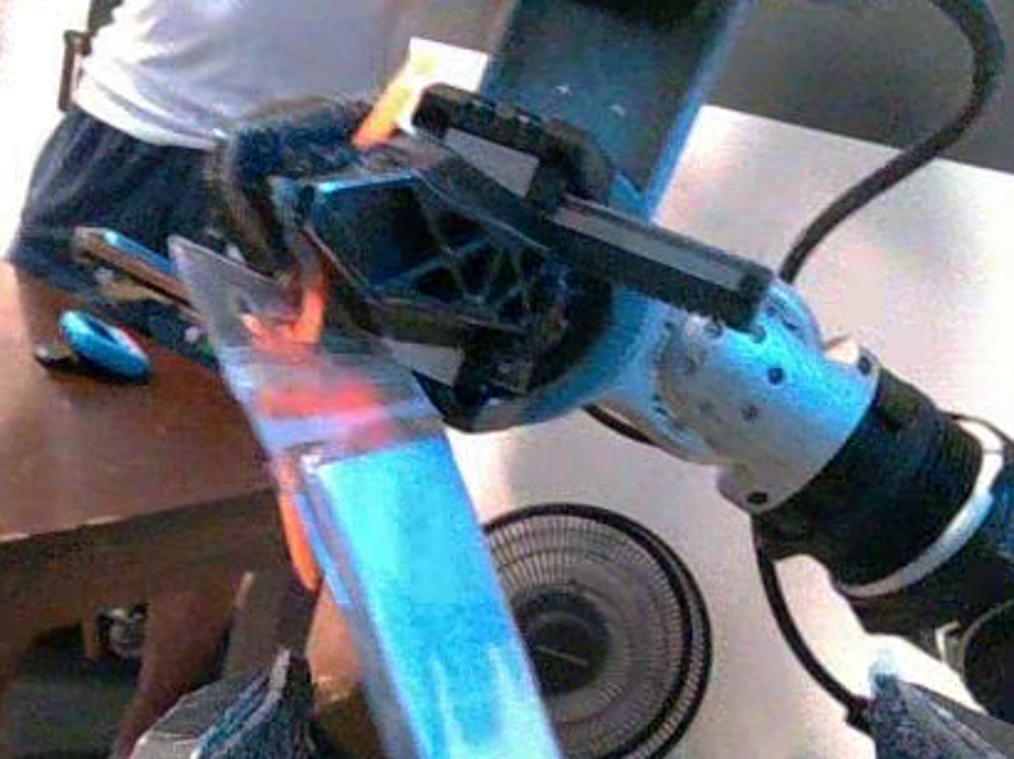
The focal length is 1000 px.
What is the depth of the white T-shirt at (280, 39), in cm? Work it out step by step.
True size ≈ 30.1 cm
Edges: (95, 39), (406, 39)
Size in the image = 406 - 95 = 311 px
Distance = focal length × true size / size in the image = 1000 × 30.1 / 311 = 96.8 cm
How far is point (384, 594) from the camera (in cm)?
12.3
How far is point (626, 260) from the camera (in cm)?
16.5
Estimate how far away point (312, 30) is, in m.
0.930
